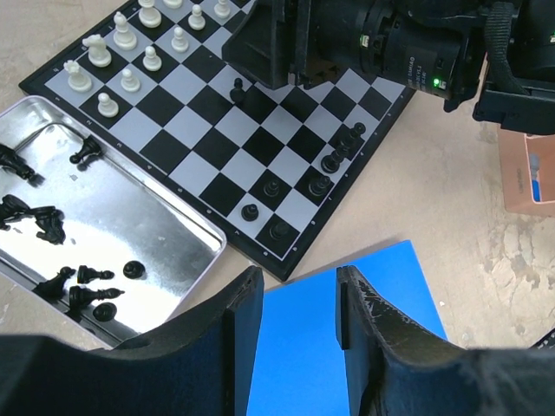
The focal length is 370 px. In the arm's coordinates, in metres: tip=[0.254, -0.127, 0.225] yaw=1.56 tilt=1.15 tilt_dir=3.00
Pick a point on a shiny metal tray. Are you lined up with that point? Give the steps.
Shiny metal tray: at (127, 221)
Spot straight below the gripper: (247, 303)
Error right in the image ≈ -0.109 m
Error up in the image ≈ 0.068 m
Image right, in the arm's axes = (cos(yaw), sin(yaw)) = (cos(1.56), sin(1.56)) = (0.011, 1.000)
Image up, in the arm's axes = (-sin(yaw), cos(yaw)) = (-1.000, 0.011)
Move = error right × image right + error up × image up = -0.109 × (0.011, 1.000) + 0.068 × (-1.000, 0.011) = (-0.069, -0.108) m
New position = tip + move = (0.254, -0.127) + (-0.069, -0.108) = (0.185, -0.235) m
Distance to move = √((-0.069)² + (-0.108)²) = 0.128 m
Lined up (within 0.02 m)? 0.128 ≥ 0.02, so no
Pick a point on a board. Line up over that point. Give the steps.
Board: at (214, 147)
Spot straight below the gripper: (247, 303)
Error right in the image ≈ -0.043 m
Error up in the image ≈ 0.141 m
Image right, in the arm's axes = (cos(yaw), sin(yaw)) = (cos(1.56), sin(1.56)) = (0.011, 1.000)
Image up, in the arm's axes = (-sin(yaw), cos(yaw)) = (-1.000, 0.011)
Move = error right × image right + error up × image up = -0.043 × (0.011, 1.000) + 0.141 × (-1.000, 0.011) = (-0.141, -0.041) m
New position = tip + move = (0.254, -0.127) + (-0.141, -0.041) = (0.113, -0.168) m
Distance to move = √((-0.141)² + (-0.041)²) = 0.147 m
Lined up before the move (within 0.02 m)? 0.147 ≥ 0.02, so no
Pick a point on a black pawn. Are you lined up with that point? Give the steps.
Black pawn: at (89, 149)
Spot straight below the gripper: (247, 303)
Error right in the image ≈ -0.145 m
Error up in the image ≈ 0.124 m
Image right, in the arm's axes = (cos(yaw), sin(yaw)) = (cos(1.56), sin(1.56)) = (0.011, 1.000)
Image up, in the arm's axes = (-sin(yaw), cos(yaw)) = (-1.000, 0.011)
Move = error right × image right + error up × image up = -0.145 × (0.011, 1.000) + 0.124 × (-1.000, 0.011) = (-0.126, -0.144) m
New position = tip + move = (0.254, -0.127) + (-0.126, -0.144) = (0.128, -0.271) m
Distance to move = √((-0.126)² + (-0.144)²) = 0.191 m
Lined up (within 0.02 m)? 0.191 ≥ 0.02, so no
